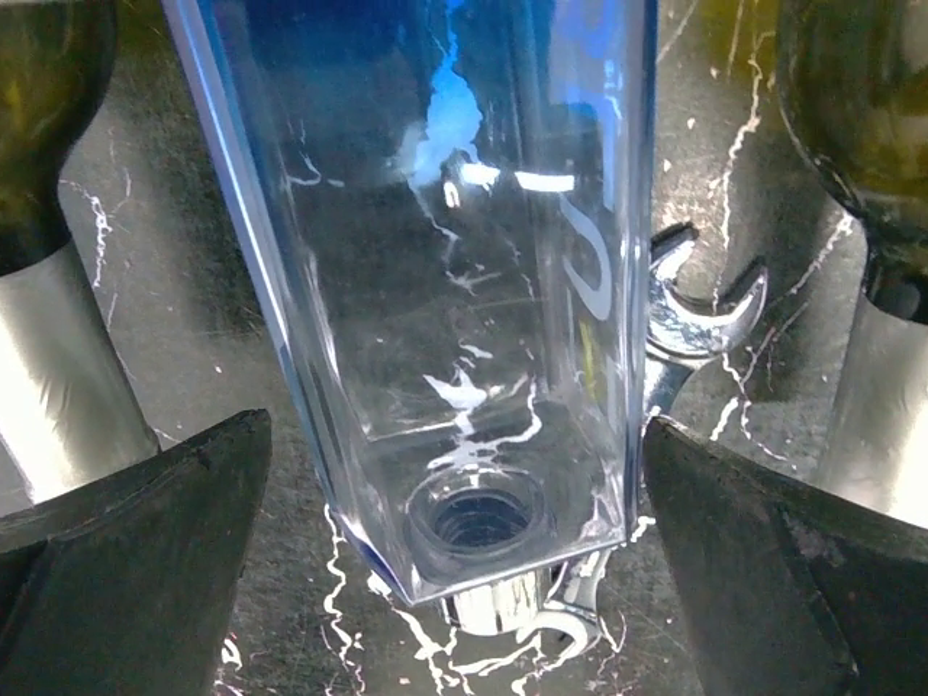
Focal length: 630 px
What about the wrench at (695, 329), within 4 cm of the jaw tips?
Nope
